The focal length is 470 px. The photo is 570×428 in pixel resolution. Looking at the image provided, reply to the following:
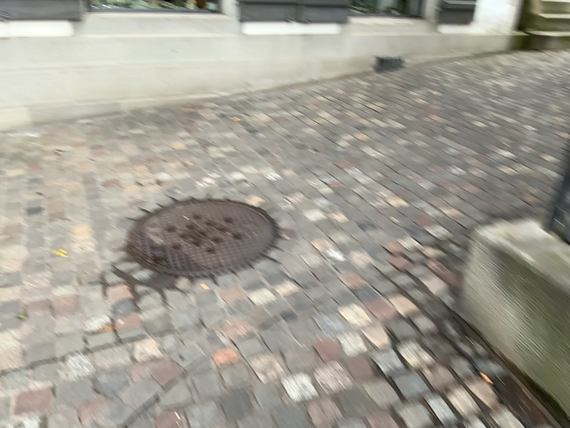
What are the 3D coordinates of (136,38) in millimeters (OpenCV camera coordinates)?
(-1198, -1461, 3939)

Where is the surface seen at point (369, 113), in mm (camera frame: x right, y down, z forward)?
(768, -864, 4082)

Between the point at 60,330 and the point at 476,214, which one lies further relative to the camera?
the point at 476,214

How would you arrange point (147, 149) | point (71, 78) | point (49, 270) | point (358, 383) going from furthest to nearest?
point (71, 78), point (147, 149), point (49, 270), point (358, 383)

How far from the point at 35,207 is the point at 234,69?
243 cm

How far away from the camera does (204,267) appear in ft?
7.04

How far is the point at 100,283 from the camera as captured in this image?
2020mm

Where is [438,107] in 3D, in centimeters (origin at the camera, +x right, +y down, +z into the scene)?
(142, -96, 427)

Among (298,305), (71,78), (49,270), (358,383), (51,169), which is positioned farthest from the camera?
(71,78)

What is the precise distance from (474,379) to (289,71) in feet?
12.3

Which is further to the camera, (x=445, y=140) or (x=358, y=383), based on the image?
(x=445, y=140)

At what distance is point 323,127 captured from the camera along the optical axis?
3.77 metres

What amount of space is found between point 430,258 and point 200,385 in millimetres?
1223

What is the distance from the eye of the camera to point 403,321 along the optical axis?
6.14ft

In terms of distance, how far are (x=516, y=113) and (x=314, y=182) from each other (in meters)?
2.22

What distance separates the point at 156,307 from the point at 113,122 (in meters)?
2.45

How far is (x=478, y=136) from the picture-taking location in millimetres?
3625

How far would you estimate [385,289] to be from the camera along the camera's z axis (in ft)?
6.68

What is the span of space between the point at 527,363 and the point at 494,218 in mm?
1035

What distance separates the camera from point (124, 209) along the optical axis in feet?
8.54

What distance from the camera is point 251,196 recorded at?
2.77m

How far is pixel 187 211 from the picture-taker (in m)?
2.60
